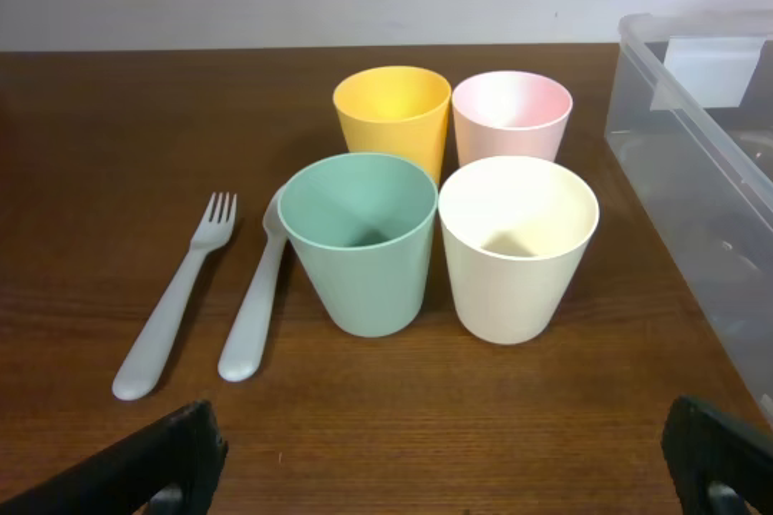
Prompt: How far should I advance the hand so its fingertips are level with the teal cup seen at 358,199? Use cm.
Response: 18.7 centimeters.

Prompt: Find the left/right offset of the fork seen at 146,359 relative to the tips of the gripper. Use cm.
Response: Left 16.5 centimeters.

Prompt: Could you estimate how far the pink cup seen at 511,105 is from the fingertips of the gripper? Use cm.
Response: 28.0 centimeters.

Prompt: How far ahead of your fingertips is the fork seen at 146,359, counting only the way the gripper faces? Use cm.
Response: 13.1 centimeters.

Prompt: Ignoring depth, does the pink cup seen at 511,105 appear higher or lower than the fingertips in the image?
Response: Higher.

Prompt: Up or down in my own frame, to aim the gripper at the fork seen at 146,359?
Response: Down.

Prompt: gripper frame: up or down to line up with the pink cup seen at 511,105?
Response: Up.

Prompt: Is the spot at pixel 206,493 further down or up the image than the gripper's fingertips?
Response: Down.

